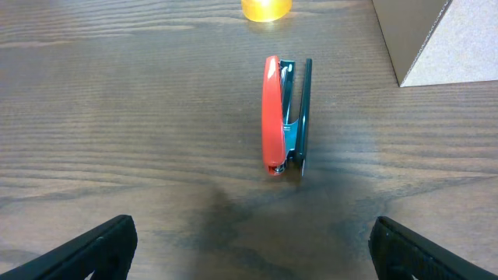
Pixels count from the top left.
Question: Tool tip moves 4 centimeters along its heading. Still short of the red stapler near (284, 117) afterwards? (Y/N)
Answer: Y

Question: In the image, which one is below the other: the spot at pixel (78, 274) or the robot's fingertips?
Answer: the spot at pixel (78, 274)

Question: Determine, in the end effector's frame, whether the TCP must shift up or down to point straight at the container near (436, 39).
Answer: up

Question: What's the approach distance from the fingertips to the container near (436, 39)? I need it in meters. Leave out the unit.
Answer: 0.100

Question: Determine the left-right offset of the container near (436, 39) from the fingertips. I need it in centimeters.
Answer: right by 11.8

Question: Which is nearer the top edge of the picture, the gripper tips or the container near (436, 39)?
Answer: the container near (436, 39)

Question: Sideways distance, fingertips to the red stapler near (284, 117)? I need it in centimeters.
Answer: right by 2.6

